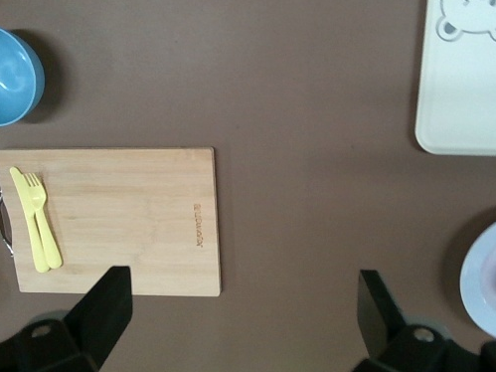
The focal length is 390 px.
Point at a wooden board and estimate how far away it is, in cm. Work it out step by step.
Pixel: (134, 208)
Edges: (10, 222), (216, 222)
Size in pixels = 216 − 10 = 206 px
Physical size ≈ 32.4 cm
Depth = focal length × physical size / size in pixels = 390 × 32.4 / 206 = 61.3 cm
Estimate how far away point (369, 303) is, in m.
0.133
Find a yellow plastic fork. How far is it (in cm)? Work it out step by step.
Pixel: (38, 191)
Edges: (32, 173), (56, 268)
Size in pixels = √((56 − 32)² + (268 − 173)²) = 98 px
Physical size ≈ 15.4 cm
Depth = focal length × physical size / size in pixels = 390 × 15.4 / 98 = 61.3 cm
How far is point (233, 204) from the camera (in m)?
0.584
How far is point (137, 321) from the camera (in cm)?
63.8
